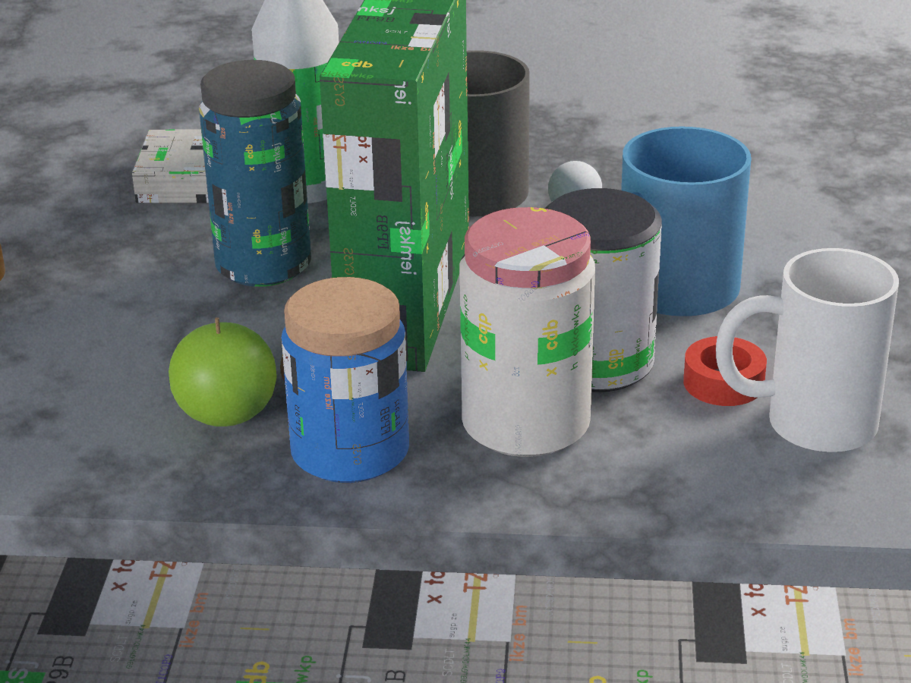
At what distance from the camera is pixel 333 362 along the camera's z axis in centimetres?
99.2

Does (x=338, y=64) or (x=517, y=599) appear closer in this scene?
(x=338, y=64)

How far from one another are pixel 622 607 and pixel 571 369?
3.910 feet

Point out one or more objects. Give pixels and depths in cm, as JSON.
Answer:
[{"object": "mug", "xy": [823, 348], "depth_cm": 102.3}, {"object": "jar", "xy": [527, 331], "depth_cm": 100.5}]

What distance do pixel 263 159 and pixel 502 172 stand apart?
0.667ft

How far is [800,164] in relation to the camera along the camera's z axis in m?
1.373

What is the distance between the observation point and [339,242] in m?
1.097

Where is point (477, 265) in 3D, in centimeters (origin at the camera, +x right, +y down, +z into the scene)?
(1.2, -4.3, 100.3)

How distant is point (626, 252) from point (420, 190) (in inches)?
5.08

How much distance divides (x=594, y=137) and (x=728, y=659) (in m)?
0.890

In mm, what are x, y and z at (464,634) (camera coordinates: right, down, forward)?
(11, 353, 2138)

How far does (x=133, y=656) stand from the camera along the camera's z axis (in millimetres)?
2113

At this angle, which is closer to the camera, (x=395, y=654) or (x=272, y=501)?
(x=272, y=501)

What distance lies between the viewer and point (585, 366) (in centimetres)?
104.2

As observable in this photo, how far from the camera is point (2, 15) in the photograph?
1648 millimetres

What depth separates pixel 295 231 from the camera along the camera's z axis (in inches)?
47.85

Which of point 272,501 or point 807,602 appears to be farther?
point 807,602

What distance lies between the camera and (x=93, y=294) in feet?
4.021
